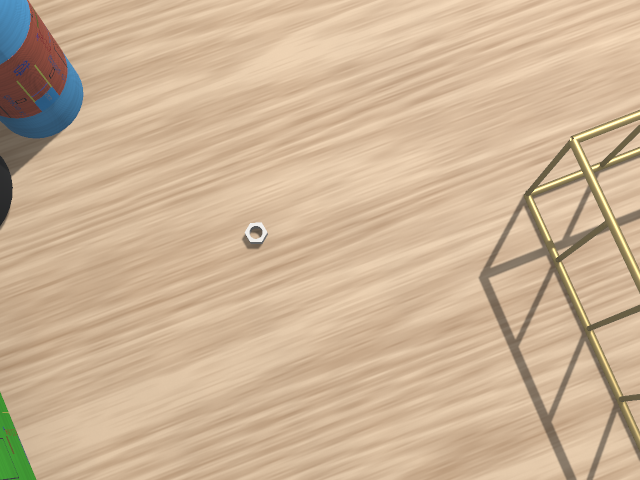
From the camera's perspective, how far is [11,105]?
553mm

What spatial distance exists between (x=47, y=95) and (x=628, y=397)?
1.309 ft

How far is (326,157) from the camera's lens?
610mm

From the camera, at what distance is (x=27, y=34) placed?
506 millimetres

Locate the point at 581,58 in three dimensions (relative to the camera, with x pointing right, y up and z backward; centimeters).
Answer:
(17.8, 12.4, -62.5)

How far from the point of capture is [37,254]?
0.597m

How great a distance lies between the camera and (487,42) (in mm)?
627

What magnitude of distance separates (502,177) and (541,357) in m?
0.120

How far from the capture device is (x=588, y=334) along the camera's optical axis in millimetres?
580

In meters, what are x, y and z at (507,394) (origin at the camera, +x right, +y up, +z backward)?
(0.118, -0.097, -0.577)

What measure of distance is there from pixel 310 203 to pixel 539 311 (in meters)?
0.164

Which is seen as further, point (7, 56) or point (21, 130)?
point (21, 130)

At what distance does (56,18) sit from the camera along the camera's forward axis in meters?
0.632

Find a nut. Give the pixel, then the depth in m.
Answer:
[251, 228], 0.595 m

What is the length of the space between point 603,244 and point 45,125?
371 millimetres

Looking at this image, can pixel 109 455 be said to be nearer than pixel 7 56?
No

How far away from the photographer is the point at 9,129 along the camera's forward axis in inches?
24.19
